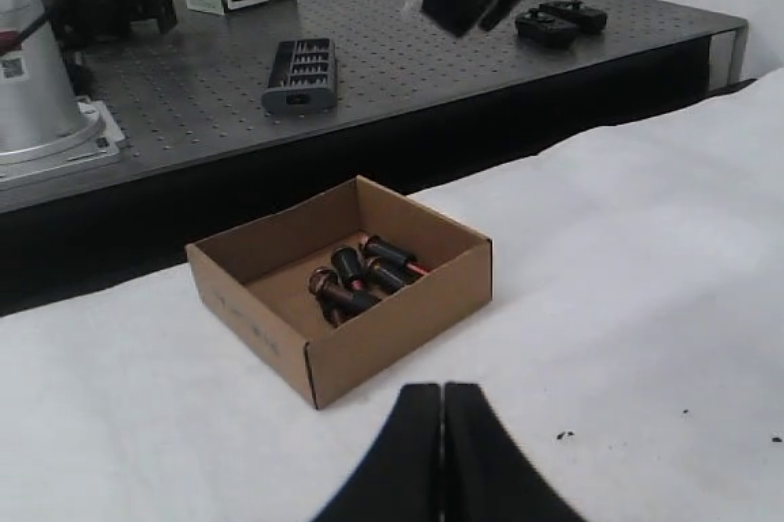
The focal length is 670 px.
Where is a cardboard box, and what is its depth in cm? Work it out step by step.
Pixel: (251, 269)
Edges: (240, 336), (435, 213)
Apparent size = sqrt((435 - 240)^2 + (336 - 213)^2) = 231 px
Physical size ≈ 15.3 cm
Depth = focal length * physical size / apparent size = 670 * 15.3 / 231 = 44.4 cm
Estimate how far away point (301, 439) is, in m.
0.36
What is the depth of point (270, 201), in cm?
59.2
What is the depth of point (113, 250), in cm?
53.9
